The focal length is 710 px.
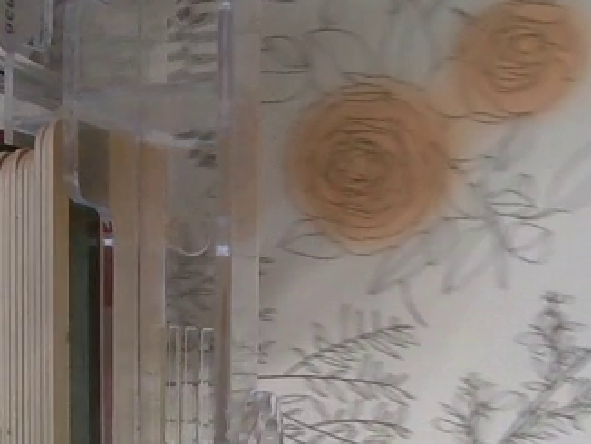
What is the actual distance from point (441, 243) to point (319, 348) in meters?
0.039

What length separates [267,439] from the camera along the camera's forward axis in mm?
176

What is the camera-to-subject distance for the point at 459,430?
17.0 cm

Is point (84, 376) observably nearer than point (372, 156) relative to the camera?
Yes

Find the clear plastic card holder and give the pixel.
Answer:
(171, 64)

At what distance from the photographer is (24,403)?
0.329 feet

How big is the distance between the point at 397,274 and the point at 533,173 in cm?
3.8

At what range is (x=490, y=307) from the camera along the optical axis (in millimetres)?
168

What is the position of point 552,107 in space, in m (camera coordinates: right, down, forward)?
(0.057, -0.026, 0.165)

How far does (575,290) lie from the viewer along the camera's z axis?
16.4 cm

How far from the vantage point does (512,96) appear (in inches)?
6.55

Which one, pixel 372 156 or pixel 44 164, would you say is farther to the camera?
pixel 372 156

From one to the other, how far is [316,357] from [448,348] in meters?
0.032

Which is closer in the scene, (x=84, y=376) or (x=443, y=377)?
(x=84, y=376)

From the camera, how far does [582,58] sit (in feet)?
0.535

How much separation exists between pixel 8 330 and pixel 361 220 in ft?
0.312

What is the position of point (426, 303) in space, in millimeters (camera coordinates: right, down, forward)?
(31, 19, 171)

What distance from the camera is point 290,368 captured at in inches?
7.03
